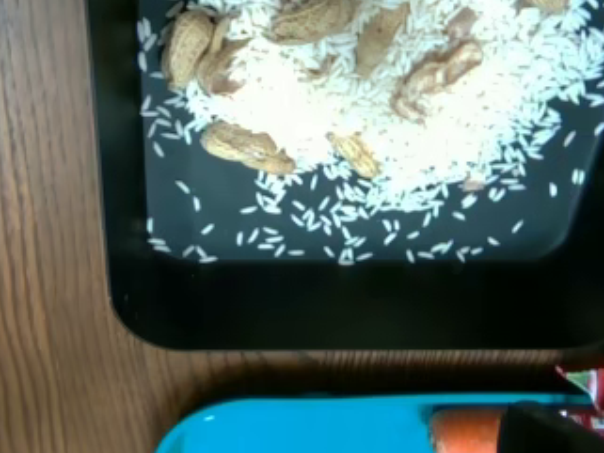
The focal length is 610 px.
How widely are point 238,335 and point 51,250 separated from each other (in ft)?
0.27

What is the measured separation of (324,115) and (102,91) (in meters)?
0.07

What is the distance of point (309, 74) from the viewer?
0.20 metres

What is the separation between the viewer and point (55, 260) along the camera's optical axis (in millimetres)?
235

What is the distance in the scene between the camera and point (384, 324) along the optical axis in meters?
0.23

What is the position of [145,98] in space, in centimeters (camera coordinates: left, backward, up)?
(5.3, -20.2, 4.4)

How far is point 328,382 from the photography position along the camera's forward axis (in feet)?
0.96

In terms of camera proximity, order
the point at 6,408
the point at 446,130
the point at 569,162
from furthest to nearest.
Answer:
the point at 6,408 → the point at 569,162 → the point at 446,130

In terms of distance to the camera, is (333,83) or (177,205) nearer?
(333,83)

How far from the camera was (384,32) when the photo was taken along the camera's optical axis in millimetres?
188

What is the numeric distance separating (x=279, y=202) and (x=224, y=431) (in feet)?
0.42

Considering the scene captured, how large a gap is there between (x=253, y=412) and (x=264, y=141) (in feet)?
0.47

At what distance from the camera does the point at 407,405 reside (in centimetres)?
30.1

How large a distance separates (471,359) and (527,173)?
9.8 cm

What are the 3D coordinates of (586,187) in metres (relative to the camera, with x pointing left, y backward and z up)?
(-0.105, -0.246, 0.015)

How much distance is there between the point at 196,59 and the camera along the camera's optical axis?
18.8cm

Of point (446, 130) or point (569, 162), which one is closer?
point (446, 130)

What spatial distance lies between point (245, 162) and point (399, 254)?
78 mm

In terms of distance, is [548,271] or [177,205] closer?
[177,205]

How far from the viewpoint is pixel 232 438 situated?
0.30m

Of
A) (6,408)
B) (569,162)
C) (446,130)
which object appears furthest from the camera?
(6,408)

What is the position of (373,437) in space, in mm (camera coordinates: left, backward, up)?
(-34, -311, -103)

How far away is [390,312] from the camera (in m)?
0.24
